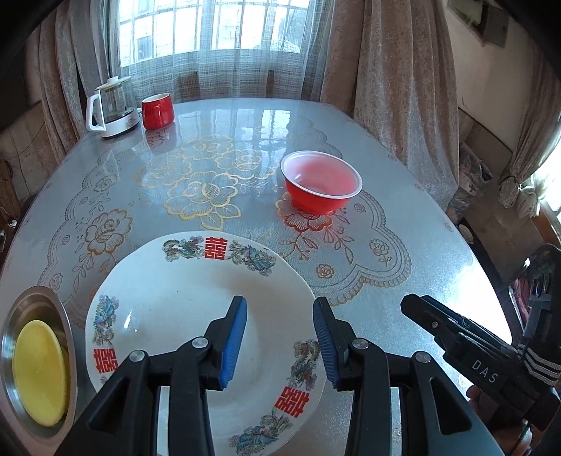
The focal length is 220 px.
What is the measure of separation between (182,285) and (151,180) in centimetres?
23.7

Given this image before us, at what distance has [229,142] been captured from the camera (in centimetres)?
41.1

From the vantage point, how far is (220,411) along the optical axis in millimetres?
131

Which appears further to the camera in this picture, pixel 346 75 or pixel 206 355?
pixel 346 75

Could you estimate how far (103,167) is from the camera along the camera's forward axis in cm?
33.4

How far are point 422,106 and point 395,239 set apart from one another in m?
0.981

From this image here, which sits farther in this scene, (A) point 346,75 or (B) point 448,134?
(B) point 448,134

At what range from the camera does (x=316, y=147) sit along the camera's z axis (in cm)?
43.6

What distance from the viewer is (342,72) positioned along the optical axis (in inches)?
27.21

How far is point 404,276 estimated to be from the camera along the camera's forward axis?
10.04 inches

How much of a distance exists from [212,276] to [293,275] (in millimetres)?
75

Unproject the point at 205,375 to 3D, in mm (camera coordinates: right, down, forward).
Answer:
(-26, 46, 63)

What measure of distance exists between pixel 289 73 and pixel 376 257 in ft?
3.246

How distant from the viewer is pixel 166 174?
1.072ft

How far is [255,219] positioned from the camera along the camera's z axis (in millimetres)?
282

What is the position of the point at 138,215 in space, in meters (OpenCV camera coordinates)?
(-0.205, -0.043, 0.264)

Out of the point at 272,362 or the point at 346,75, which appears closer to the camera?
the point at 272,362

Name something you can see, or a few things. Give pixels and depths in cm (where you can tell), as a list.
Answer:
- glass kettle [112,105]
- yellow disc [39,361]
- red mug [158,111]: 39.9 cm
- table [374,315]: 21.8 cm
